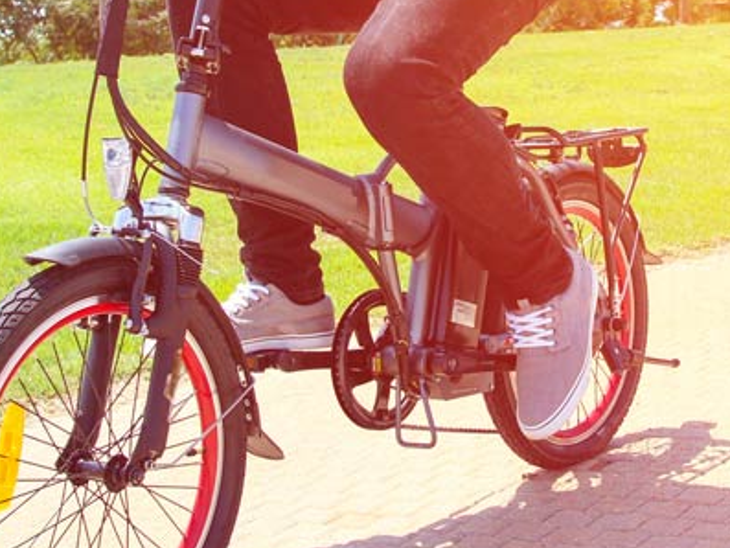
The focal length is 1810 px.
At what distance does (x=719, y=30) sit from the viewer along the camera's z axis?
931 inches

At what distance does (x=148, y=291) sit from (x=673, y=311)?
3.77 meters

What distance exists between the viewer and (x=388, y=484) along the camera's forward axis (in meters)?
4.51

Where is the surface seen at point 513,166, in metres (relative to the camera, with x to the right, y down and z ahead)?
(0.31, -0.22, 3.73)

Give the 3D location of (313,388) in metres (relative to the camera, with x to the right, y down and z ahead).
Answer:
(-0.16, 0.36, 5.70)

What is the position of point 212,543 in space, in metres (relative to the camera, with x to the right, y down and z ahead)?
(-0.29, 0.51, 3.52)

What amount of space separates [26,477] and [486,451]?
1754 mm

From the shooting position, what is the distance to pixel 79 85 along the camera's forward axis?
1800 centimetres

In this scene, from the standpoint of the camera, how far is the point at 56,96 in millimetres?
16786

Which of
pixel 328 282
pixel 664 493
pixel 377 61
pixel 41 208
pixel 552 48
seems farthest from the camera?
pixel 552 48

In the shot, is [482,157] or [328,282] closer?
[482,157]

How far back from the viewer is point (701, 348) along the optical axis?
6007 mm

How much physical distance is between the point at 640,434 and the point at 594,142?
35.7 inches

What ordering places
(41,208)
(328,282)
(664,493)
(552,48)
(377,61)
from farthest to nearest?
(552,48) > (41,208) > (328,282) > (664,493) > (377,61)

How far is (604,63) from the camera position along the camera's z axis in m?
18.8

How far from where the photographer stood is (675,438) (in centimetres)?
481

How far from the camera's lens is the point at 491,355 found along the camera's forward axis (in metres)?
3.97

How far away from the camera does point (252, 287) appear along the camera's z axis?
12.6 feet

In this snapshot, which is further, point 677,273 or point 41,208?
point 41,208

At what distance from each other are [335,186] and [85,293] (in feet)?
2.22

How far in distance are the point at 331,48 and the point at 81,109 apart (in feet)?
20.2

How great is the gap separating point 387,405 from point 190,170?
0.87 meters
